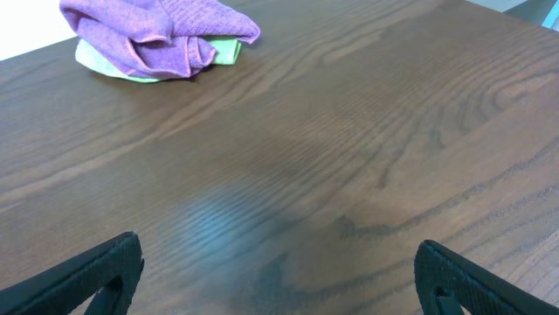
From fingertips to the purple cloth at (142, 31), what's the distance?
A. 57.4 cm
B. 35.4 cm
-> B. 35.4 cm
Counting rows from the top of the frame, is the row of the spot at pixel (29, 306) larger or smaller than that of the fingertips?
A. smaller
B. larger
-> B. larger
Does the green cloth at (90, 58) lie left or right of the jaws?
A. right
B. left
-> B. left
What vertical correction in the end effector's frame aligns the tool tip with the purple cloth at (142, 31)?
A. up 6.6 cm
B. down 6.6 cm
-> A. up 6.6 cm
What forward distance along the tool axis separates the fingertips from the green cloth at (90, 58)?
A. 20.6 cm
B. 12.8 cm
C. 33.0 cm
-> C. 33.0 cm
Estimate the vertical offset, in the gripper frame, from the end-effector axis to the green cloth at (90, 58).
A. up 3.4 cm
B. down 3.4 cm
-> A. up 3.4 cm
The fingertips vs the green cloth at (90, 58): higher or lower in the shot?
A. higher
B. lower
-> B. lower
